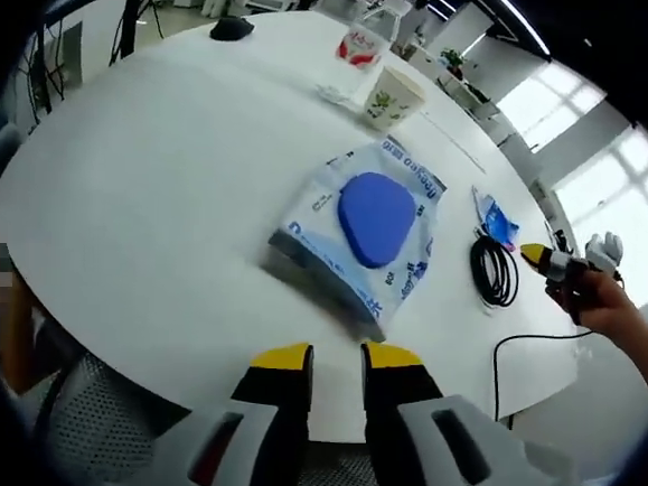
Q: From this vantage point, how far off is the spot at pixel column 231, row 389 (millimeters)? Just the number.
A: 112
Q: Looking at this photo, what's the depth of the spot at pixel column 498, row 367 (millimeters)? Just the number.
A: 222
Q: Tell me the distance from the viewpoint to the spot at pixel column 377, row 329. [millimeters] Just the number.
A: 155
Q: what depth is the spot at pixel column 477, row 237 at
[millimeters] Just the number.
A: 311
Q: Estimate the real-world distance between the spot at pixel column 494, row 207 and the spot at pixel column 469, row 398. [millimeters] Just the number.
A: 334
